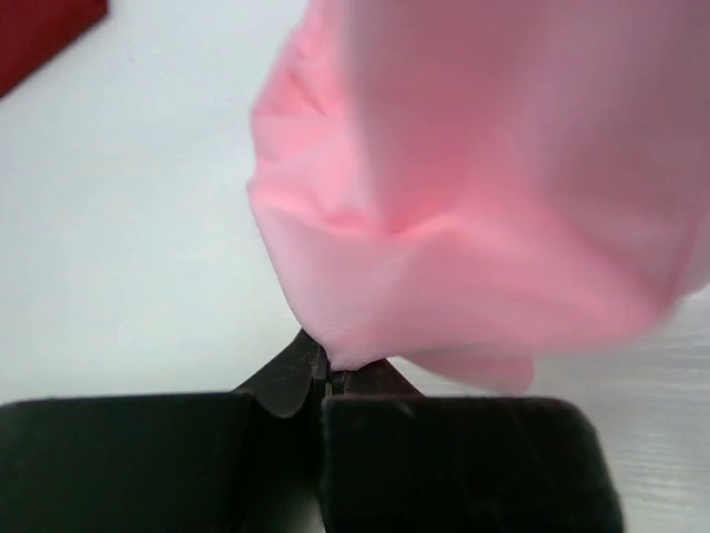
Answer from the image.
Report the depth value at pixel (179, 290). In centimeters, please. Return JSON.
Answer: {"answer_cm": 35.1}
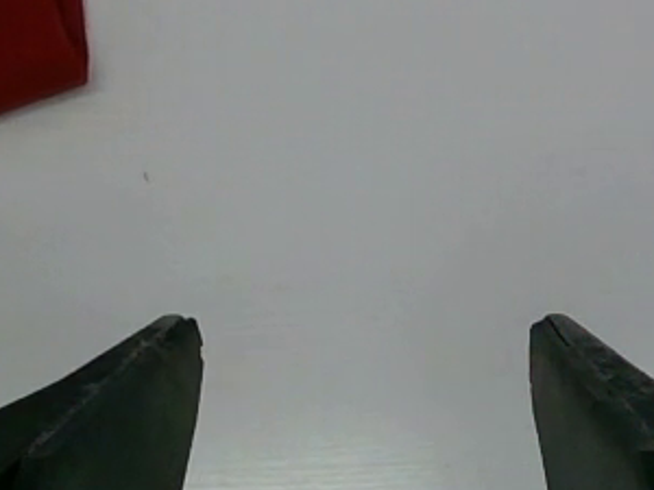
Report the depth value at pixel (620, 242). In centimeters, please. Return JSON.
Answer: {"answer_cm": 38.0}
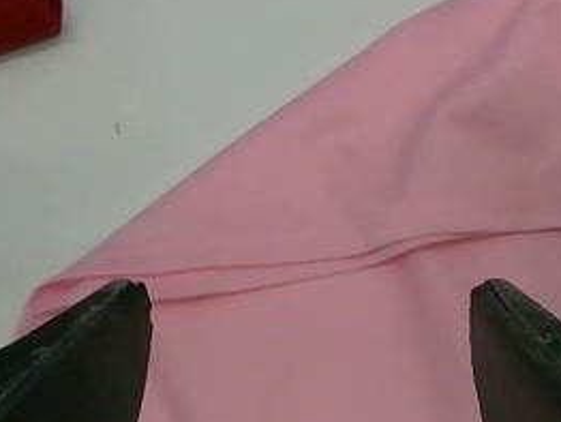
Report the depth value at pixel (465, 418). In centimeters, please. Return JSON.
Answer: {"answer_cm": 34.4}
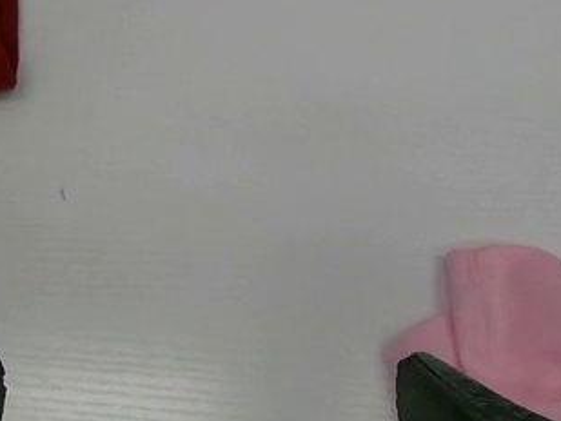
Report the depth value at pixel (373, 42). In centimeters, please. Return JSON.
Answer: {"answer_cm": 39.7}
